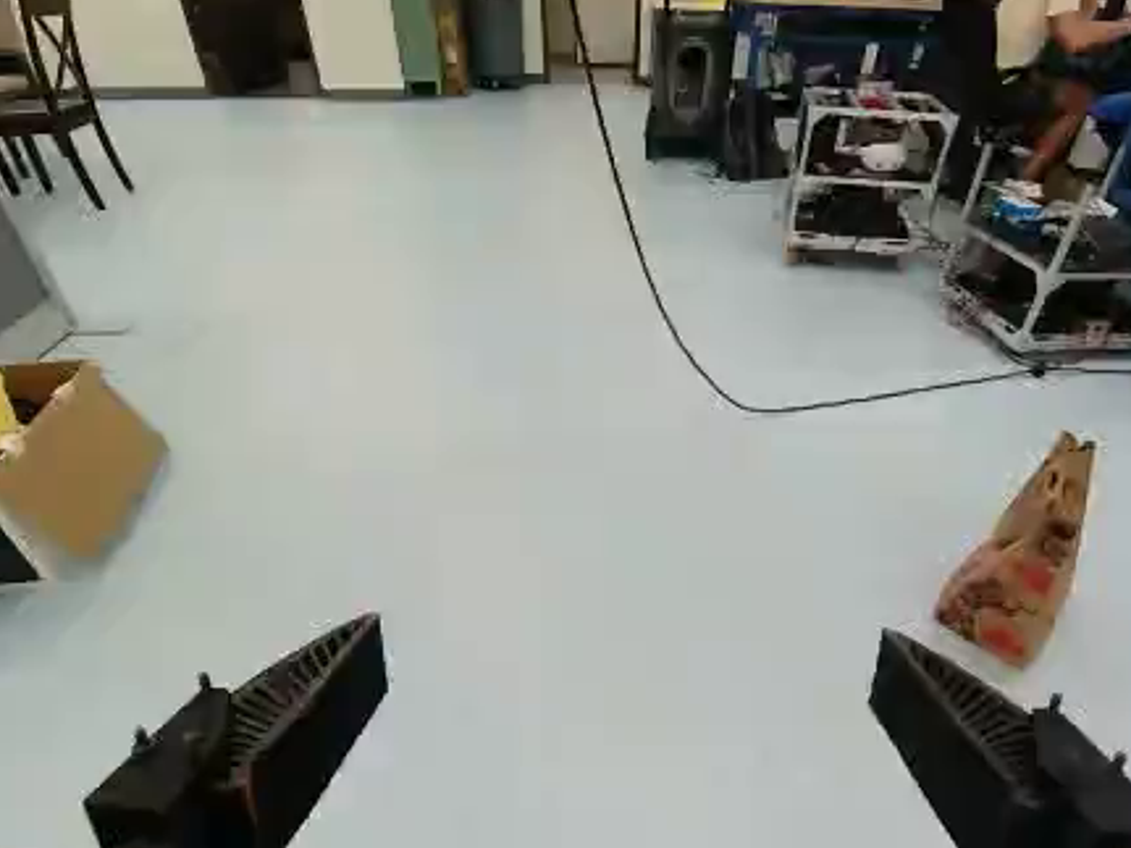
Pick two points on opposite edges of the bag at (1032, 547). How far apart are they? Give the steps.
Actual size ≈ 43.9 cm
Edge pixels: (976, 644), (1093, 444)
Size in the image = √((1093 − 976)² + (644 − 444)²) = 232 px
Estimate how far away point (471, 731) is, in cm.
109.9
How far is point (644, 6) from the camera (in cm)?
638.0
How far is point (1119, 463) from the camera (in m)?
1.726
